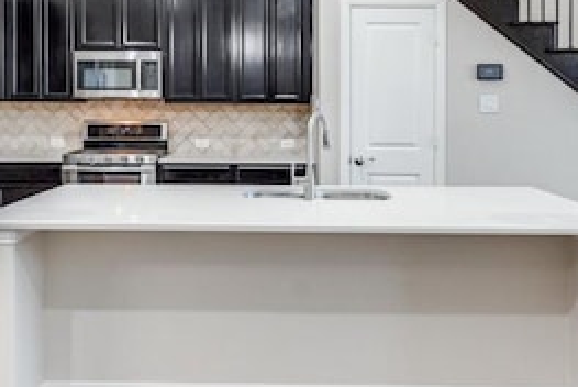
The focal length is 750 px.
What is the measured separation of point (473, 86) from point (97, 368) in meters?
3.28

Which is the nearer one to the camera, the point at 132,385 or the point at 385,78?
the point at 132,385

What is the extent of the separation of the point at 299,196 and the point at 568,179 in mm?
2732

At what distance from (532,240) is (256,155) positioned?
361 centimetres

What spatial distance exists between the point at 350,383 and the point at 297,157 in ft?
10.9

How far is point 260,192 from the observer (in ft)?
11.4

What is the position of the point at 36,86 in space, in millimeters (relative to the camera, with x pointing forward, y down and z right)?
(6048, -885, -2081)

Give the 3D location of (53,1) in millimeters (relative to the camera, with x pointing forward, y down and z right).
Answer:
(5945, -1580, -1930)

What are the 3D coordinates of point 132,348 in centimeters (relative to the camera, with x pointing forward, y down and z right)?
(317, 63, -65)

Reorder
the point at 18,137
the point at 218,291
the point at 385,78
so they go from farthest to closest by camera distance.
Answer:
the point at 18,137 → the point at 385,78 → the point at 218,291

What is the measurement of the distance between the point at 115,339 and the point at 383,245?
3.85 ft

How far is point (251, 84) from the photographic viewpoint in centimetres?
601

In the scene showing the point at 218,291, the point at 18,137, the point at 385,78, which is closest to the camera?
the point at 218,291

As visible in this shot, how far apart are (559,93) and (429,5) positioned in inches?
43.6

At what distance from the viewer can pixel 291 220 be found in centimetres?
266

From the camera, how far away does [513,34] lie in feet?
17.0

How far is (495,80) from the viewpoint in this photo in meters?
5.22

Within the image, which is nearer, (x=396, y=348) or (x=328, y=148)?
(x=396, y=348)

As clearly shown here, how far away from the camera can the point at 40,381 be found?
3.13 metres

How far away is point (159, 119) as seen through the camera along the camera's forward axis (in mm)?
6367

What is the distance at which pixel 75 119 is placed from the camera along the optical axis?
6395 mm

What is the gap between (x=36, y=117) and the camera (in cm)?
642
